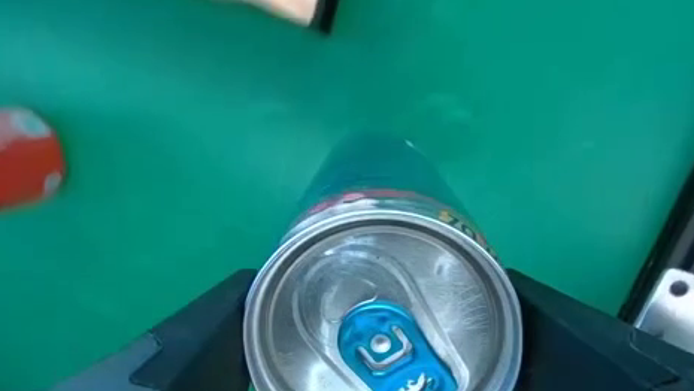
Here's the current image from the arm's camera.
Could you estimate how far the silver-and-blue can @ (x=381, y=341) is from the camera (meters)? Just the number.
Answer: 0.087
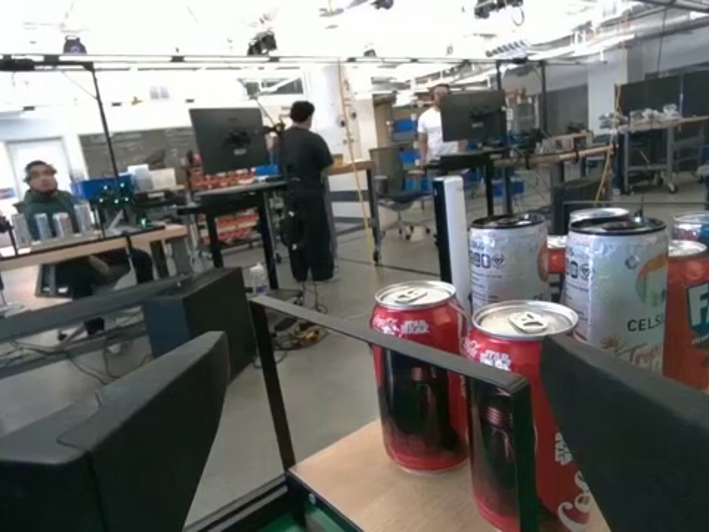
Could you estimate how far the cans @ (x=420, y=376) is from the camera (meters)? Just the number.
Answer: 0.312
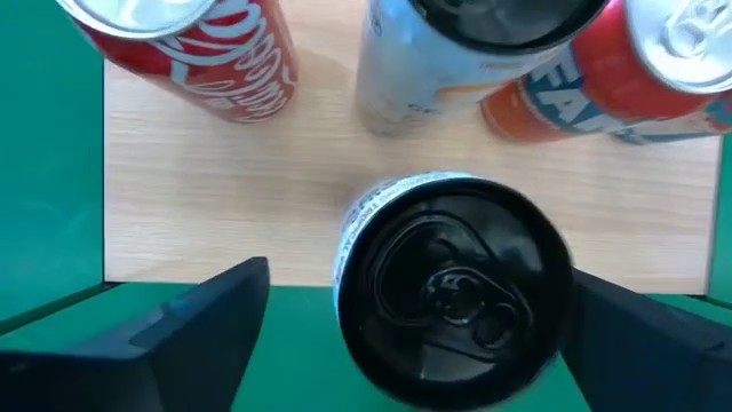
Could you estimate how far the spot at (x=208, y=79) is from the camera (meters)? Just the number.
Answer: 0.129
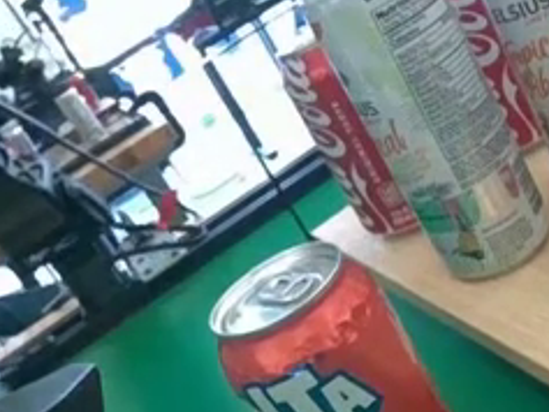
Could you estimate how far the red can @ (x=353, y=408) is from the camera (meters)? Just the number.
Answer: 0.247
